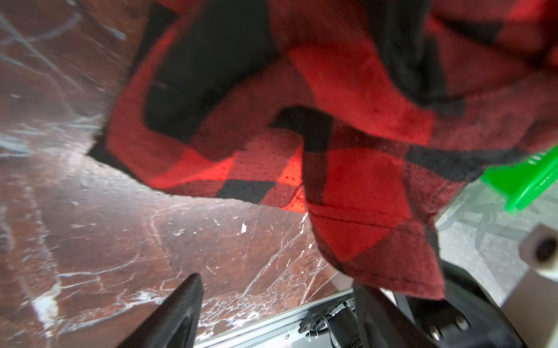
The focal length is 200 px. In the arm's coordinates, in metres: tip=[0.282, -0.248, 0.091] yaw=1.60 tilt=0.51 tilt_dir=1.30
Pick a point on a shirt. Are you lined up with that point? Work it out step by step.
Shirt: pixel (377, 241)
Where the gripper would land: (226, 186)
Gap right in the picture: about 0.040 m
Gap up in the picture: about 0.027 m (measured in the arm's xy plane; from this camera angle, the point appears below the landing spot)
Picture right, in the arm's axes = (cos(yaw), sin(yaw)) = (cos(1.60), sin(1.60)) = (-0.029, 1.000)
Picture up, in the arm's axes = (-sin(yaw), cos(yaw)) = (-1.000, -0.029)
Move = gap right * picture right + gap up * picture up = 0.040 * (-0.029, 1.000) + 0.027 * (-1.000, -0.029) = (-0.028, 0.039) m
Goal = tip + move = (0.282, -0.248) + (-0.028, 0.039) = (0.254, -0.209) m
Distance to move = sqrt((-0.028)^2 + 0.039^2) = 0.048 m
Lined up (within 0.02 m)? 0.048 >= 0.02, so no
